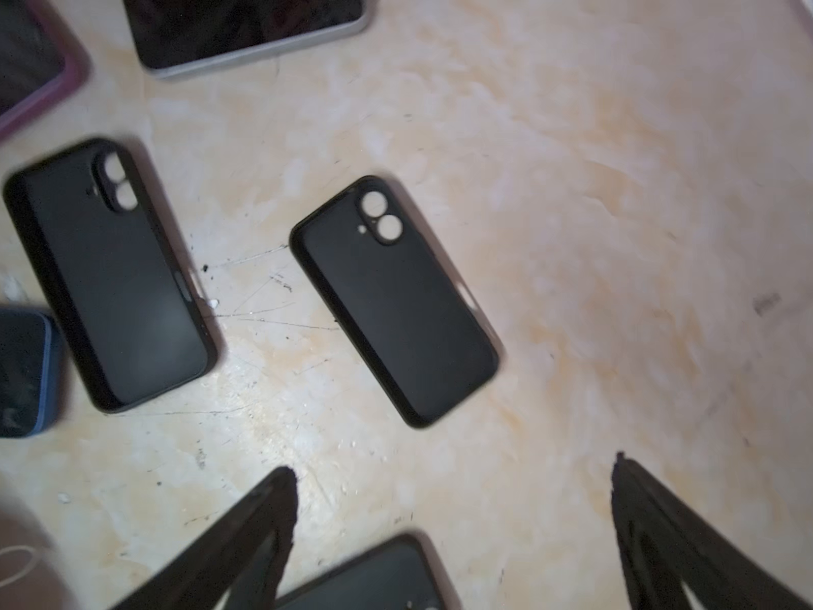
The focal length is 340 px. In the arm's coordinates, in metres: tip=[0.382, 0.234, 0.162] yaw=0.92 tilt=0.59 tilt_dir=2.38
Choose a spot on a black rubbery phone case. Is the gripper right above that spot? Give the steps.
Black rubbery phone case: at (385, 286)
Going straight down, the gripper lands at: (435, 402)
Gap right in the picture ≈ -0.035 m
Gap up in the picture ≈ 0.073 m
Picture right, in the arm's axes = (cos(yaw), sin(yaw)) = (cos(0.92), sin(0.92)) = (0.606, 0.796)
Picture up, in the arm's axes = (-sin(yaw), cos(yaw)) = (-0.796, 0.606)
Move = gap right × picture right + gap up × picture up = -0.035 × (0.606, 0.796) + 0.073 × (-0.796, 0.606) = (-0.079, 0.016) m
Target = tip + move = (0.382, 0.234) + (-0.079, 0.016) = (0.303, 0.250) m
Length of the move = √((-0.079)² + 0.016²) = 0.081 m
Lined up (within 0.02 m)? 0.081 ≥ 0.02, so no
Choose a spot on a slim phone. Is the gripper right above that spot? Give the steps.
Slim phone: at (192, 36)
Going straight down, the gripper lands at: (435, 402)
Gap right in the picture ≈ -0.159 m
Gap up in the picture ≈ 0.221 m
Picture right, in the arm's axes = (cos(yaw), sin(yaw)) = (cos(0.92), sin(0.92)) = (0.606, 0.796)
Picture up, in the arm's axes = (-sin(yaw), cos(yaw)) = (-0.796, 0.606)
Move = gap right × picture right + gap up × picture up = -0.159 × (0.606, 0.796) + 0.221 × (-0.796, 0.606) = (-0.272, 0.007) m
Target = tip + move = (0.382, 0.234) + (-0.272, 0.007) = (0.110, 0.241) m
Length of the move = √((-0.272)² + 0.007²) = 0.272 m
Lined up (within 0.02 m)? 0.272 ≥ 0.02, so no
